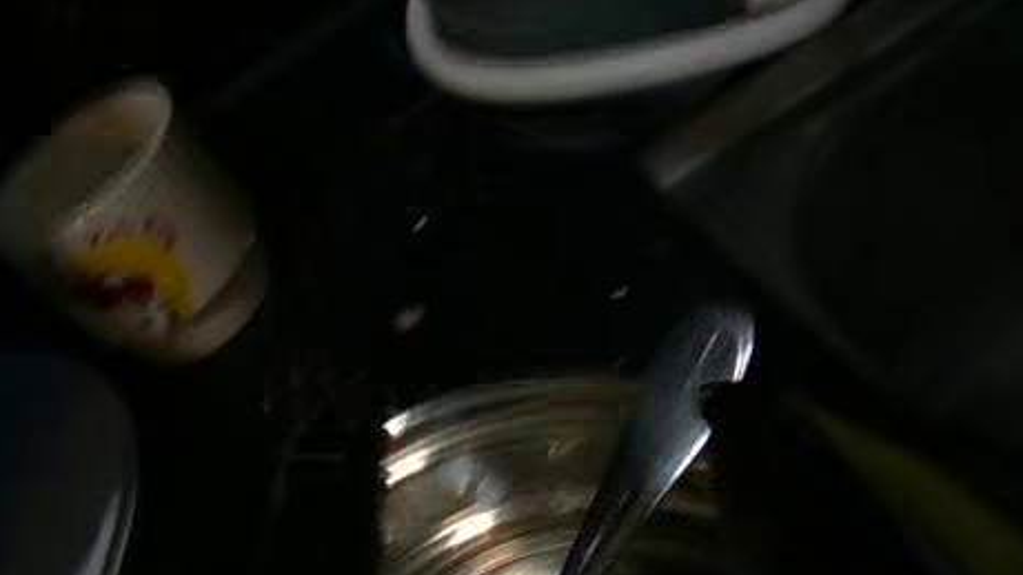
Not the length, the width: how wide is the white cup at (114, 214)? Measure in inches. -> ~3.1 in.
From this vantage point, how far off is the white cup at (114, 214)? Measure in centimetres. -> ~32.6 cm.
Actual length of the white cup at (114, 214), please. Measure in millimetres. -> ~116 mm.
